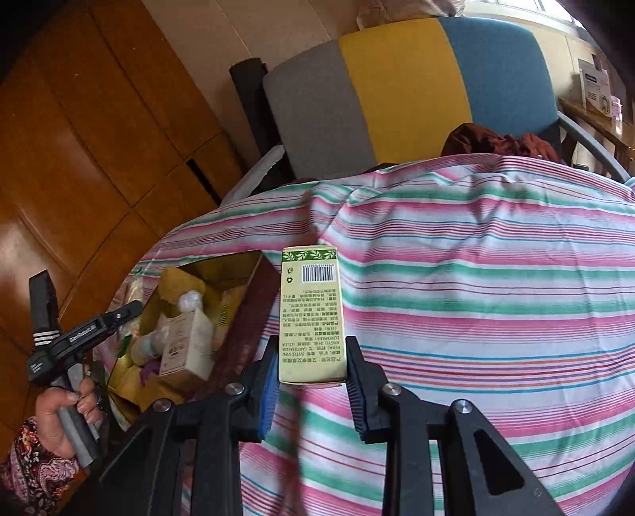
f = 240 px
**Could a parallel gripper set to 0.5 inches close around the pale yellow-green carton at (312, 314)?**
no

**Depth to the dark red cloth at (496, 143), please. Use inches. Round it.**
14 inches

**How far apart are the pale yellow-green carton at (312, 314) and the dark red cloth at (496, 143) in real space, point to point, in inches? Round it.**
23 inches

